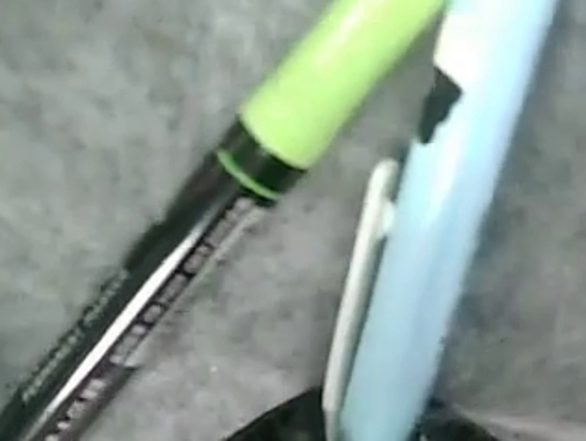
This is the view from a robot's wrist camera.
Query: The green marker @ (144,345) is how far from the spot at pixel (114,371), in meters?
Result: About 0.005 meters.
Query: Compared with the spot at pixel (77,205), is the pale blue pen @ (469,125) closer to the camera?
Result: yes
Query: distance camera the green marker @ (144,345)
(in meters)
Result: Its depth is about 0.115 meters.
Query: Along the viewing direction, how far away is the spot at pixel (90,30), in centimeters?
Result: Approximately 10.8 centimeters.
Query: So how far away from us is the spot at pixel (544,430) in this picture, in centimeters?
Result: Roughly 11.5 centimeters from the viewpoint.
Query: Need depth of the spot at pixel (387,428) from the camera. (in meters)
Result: The camera is 0.108 meters from the spot at pixel (387,428).
